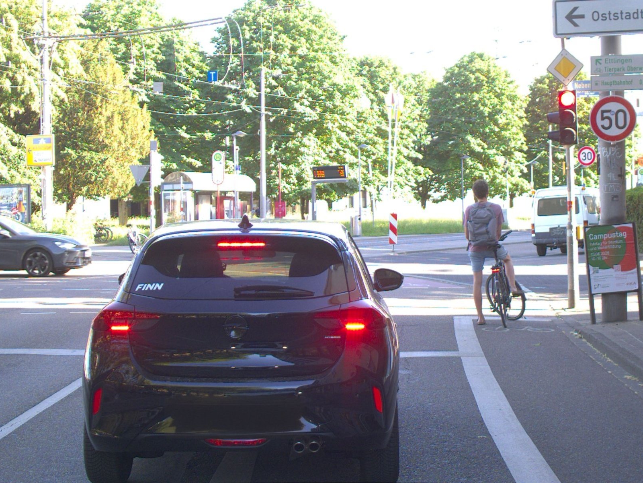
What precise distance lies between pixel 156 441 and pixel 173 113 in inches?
2751

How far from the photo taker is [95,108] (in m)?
65.1

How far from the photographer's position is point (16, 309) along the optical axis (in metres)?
20.2

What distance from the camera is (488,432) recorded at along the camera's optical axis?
9459 millimetres

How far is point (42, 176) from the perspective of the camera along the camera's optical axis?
61.2 metres

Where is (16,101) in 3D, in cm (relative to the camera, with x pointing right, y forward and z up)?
(-1317, 5952, 601)

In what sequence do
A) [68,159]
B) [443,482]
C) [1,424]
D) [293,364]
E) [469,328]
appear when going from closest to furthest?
1. [293,364]
2. [443,482]
3. [1,424]
4. [469,328]
5. [68,159]

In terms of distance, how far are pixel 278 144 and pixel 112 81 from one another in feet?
49.1

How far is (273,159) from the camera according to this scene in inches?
3040

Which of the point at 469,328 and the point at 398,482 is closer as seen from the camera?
the point at 398,482

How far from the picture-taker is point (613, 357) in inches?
557

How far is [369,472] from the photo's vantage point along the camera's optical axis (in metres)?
7.72

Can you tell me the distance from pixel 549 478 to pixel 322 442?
156cm

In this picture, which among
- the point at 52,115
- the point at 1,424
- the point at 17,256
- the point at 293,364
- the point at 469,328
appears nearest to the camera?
the point at 293,364

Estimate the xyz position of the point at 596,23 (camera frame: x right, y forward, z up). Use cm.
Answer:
(348, 1738, 273)

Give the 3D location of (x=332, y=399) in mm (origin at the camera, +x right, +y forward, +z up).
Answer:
(53, 6962, -792)

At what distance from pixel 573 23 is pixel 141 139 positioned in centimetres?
4788

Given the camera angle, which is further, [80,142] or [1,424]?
[80,142]

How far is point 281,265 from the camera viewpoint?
24.1 ft

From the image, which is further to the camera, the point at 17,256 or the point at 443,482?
the point at 17,256

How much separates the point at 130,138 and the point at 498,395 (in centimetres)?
5337

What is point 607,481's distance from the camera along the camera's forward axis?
25.8ft

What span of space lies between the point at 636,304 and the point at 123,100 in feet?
147
